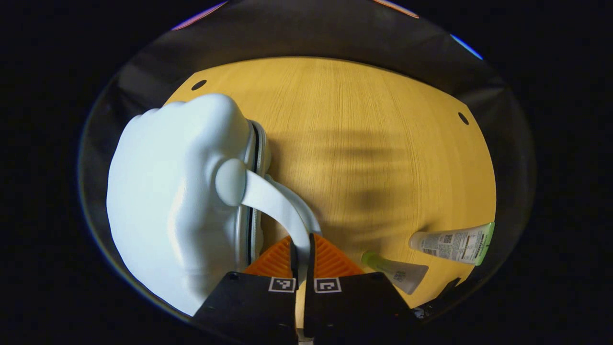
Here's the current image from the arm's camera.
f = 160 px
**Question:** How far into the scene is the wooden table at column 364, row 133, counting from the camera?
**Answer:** Depth: 0.240 metres.

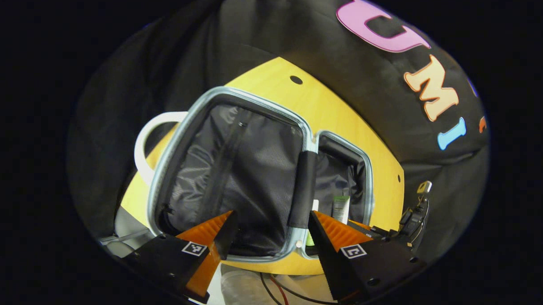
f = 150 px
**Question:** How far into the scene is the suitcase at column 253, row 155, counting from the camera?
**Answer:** Depth: 0.251 metres.

